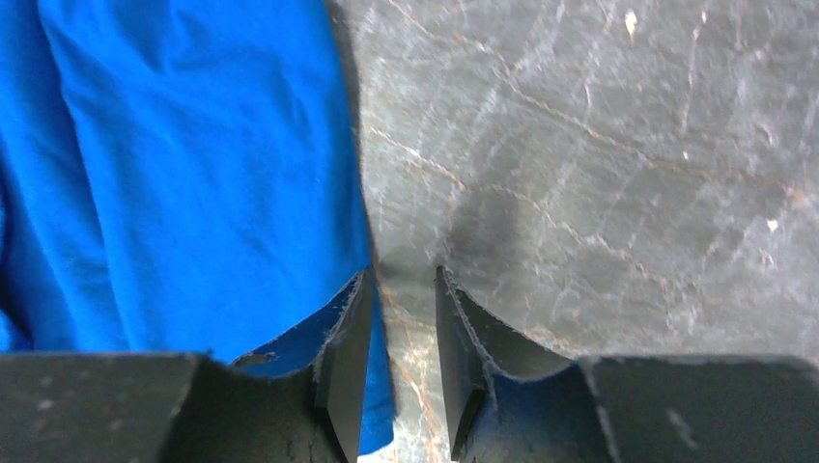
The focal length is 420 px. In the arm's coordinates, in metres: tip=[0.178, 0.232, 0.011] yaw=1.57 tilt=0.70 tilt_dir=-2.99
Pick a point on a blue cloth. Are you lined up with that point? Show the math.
Blue cloth: at (185, 231)
Where the gripper would land if lowered straight down: (404, 275)
Error right in the picture: about -0.083 m
Error up in the picture: about 0.016 m
Picture right, in the arm's axes = (cos(yaw), sin(yaw)) = (cos(1.57), sin(1.57)) = (0.001, 1.000)
Picture up, in the arm's axes = (-sin(yaw), cos(yaw)) = (-1.000, 0.001)
Move = error right * picture right + error up * picture up = -0.083 * (0.001, 1.000) + 0.016 * (-1.000, 0.001) = (-0.016, -0.083) m
Target = tip + move = (0.178, 0.232) + (-0.016, -0.083) = (0.162, 0.149) m
Length of the move = sqrt((-0.016)^2 + (-0.083)^2) = 0.085 m
Lined up (within 0.02 m)? 0.085 >= 0.02, so no
